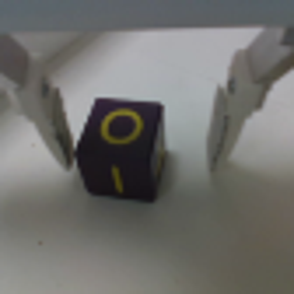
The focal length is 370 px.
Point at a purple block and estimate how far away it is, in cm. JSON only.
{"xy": [120, 148], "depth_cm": 15.2}
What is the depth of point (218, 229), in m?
0.166
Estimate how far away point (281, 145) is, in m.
0.194
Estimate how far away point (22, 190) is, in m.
0.185
